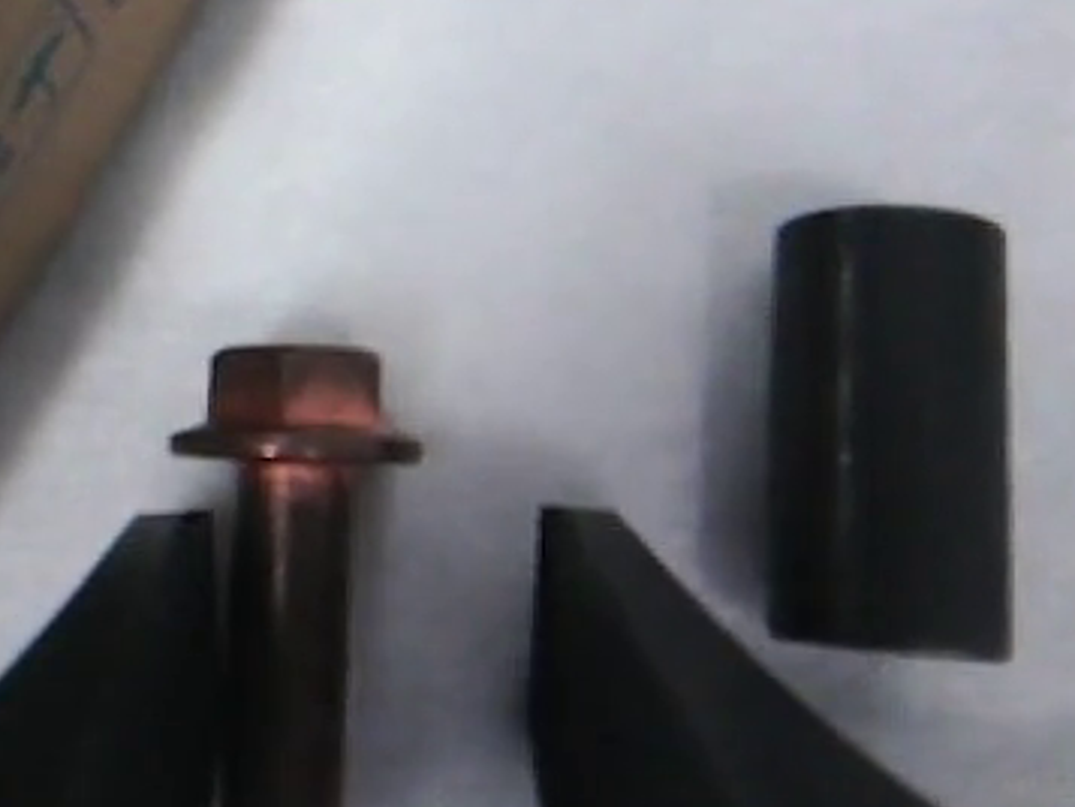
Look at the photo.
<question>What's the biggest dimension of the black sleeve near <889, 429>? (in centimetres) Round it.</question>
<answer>3 cm</answer>
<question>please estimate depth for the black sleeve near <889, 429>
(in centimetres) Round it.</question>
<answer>12 cm</answer>
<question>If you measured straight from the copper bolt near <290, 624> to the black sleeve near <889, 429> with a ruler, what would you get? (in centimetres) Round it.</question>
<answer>5 cm</answer>
